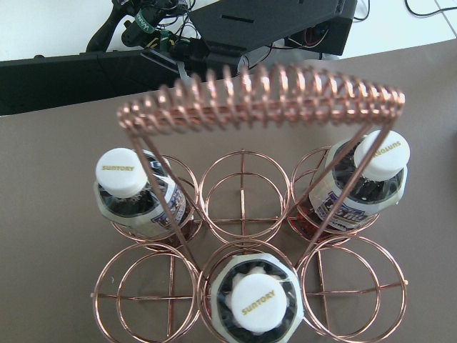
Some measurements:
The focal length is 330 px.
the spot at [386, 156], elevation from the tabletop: 8 inches
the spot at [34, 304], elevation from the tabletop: 0 inches
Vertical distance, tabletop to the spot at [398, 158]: 8 inches
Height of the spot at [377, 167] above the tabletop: 8 inches
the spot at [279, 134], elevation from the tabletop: 0 inches
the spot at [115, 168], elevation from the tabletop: 9 inches
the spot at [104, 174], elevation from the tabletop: 9 inches
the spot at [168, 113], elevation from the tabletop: 13 inches
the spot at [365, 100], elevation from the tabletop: 13 inches
